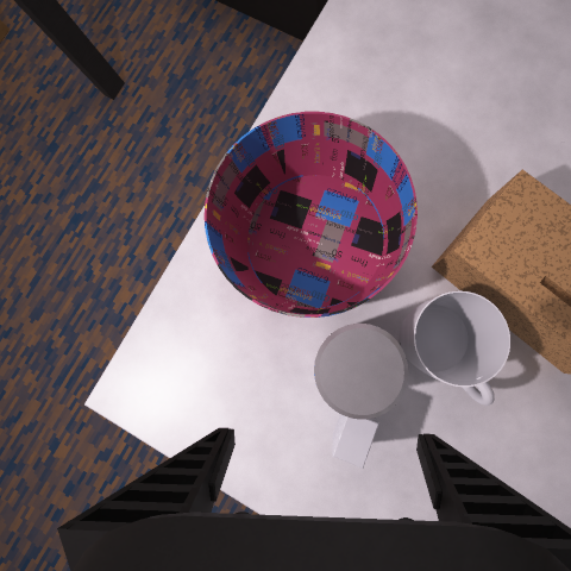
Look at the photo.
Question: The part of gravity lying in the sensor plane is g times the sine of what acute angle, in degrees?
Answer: around 11 deg

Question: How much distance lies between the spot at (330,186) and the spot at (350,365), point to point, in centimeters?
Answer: around 21.7 centimetres

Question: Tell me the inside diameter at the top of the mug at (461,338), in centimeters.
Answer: around 7.7 centimetres

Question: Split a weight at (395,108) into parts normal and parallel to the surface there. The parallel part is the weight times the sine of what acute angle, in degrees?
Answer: around 0 deg

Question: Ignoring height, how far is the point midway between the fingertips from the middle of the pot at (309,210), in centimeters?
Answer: around 14.3 centimetres

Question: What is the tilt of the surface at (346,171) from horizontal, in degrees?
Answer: around 76 deg

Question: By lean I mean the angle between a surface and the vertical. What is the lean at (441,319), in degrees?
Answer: around 90 deg

